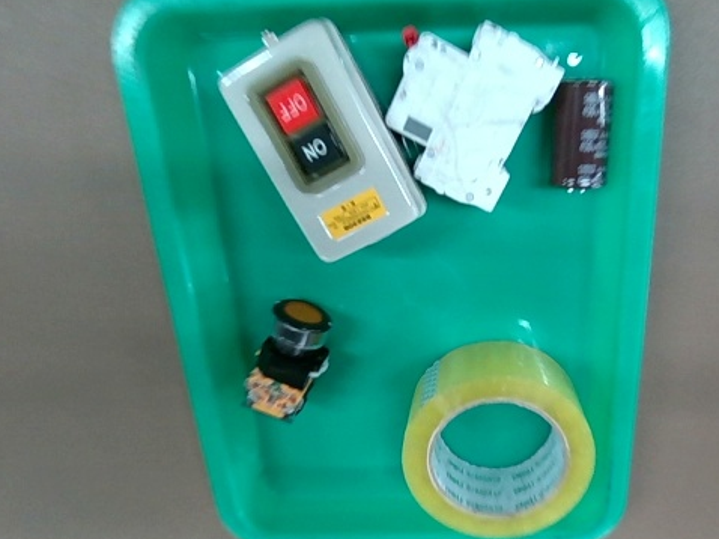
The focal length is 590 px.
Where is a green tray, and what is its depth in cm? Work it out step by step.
Location: (548, 273)
Edges: (161, 267), (649, 267)
Span in the image = 649 − 161 = 488 px
Real span ≈ 26.3 cm
Depth = focal length × real span ÷ span in the image = 590 × 26.3 ÷ 488 = 31.8 cm
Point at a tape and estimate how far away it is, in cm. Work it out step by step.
Location: (510, 502)
Edges: (499, 342), (499, 536)
Span in the image = 536 − 342 = 194 px
Real span ≈ 11.8 cm
Depth = focal length × real span ÷ span in the image = 590 × 11.8 ÷ 194 = 35.9 cm
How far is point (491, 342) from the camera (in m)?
0.356
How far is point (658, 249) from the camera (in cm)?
33.3
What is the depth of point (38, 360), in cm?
37.1
